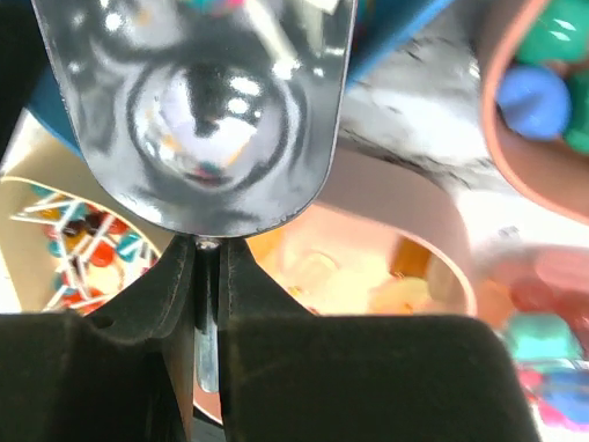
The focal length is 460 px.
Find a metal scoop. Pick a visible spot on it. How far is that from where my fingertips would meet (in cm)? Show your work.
Where the fingertips would meet: at (212, 237), depth ≈ 14.9 cm
Metal scoop: at (208, 134), depth ≈ 9.6 cm
Ahead = object depth − fingertip depth = 9.6 − 14.9 = -5.3 cm
Right of the fingertips ≈ 0.1 cm
Down from the fingertips ≈ -2.9 cm
Total distance = √(ahead² + right² + down²) = √((-5.3)² + 0.1² + (-2.9)²) = 6.0 cm
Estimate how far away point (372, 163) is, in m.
0.166
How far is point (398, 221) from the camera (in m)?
0.142
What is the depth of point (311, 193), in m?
0.106
